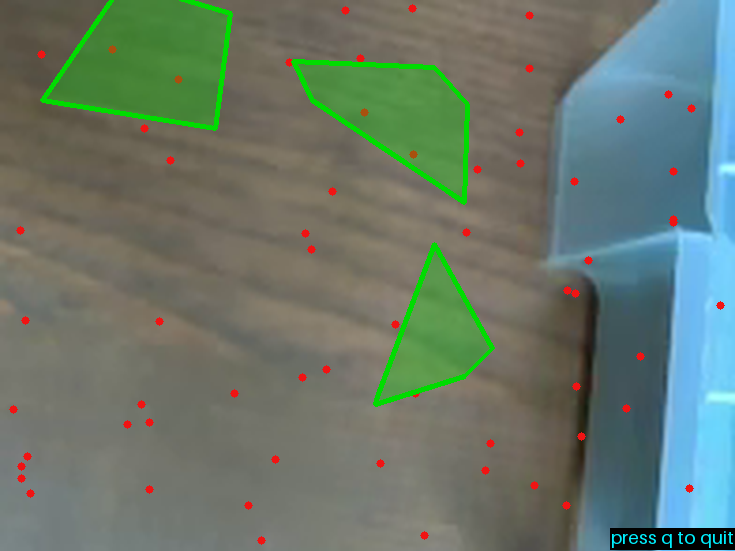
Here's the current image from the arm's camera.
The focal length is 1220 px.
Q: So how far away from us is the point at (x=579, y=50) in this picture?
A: 17.0 in.
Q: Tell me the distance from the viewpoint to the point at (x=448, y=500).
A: 15.5 in.
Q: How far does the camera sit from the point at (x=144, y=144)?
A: 15.0 in.
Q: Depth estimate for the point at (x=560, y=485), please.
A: 16.0 in.
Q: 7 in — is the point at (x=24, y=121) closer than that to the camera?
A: No.
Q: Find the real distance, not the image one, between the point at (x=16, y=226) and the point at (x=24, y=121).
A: 1.3 in.
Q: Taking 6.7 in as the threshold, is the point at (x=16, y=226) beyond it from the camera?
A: Yes.
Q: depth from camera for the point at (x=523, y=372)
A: 16.1 in.
